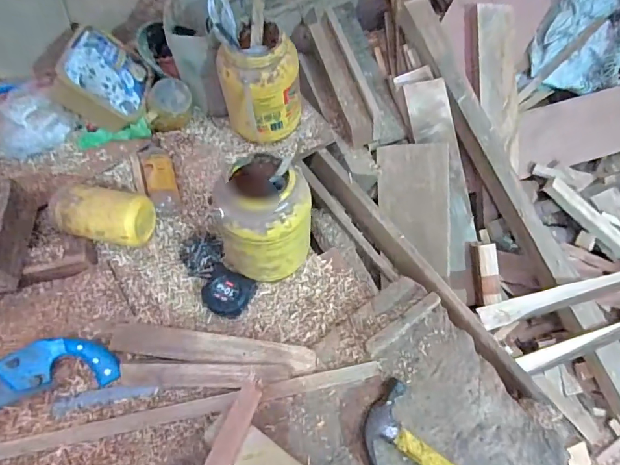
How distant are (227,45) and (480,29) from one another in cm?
68.3

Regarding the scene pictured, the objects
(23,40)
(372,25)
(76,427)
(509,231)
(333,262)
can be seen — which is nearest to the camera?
(76,427)

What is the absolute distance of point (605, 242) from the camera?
1.129 meters

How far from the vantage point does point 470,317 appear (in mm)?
766

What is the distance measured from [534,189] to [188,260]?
91.2cm

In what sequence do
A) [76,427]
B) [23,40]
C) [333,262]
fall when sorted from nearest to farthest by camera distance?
[76,427] < [333,262] < [23,40]

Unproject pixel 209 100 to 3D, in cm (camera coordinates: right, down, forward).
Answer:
(-21.7, -28.4, 91.1)

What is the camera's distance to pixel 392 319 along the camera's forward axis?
2.344 feet

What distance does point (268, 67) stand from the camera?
2.491 ft

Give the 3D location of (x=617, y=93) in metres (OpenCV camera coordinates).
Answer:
(0.843, -0.381, 1.155)

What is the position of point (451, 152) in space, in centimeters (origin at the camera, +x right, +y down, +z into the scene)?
(34.9, -19.8, 104.0)

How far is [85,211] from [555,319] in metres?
1.182

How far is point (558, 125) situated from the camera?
1174mm

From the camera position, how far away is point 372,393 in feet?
2.160

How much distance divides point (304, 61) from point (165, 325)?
2.589 ft

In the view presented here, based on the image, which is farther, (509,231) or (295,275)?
(509,231)

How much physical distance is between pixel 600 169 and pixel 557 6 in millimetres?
485

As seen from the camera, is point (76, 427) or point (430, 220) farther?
point (430, 220)

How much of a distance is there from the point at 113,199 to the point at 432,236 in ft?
2.374

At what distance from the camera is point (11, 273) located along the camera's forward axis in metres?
0.681

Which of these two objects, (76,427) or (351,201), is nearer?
(76,427)

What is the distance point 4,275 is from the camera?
26.29 inches

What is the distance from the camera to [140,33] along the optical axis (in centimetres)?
83.2
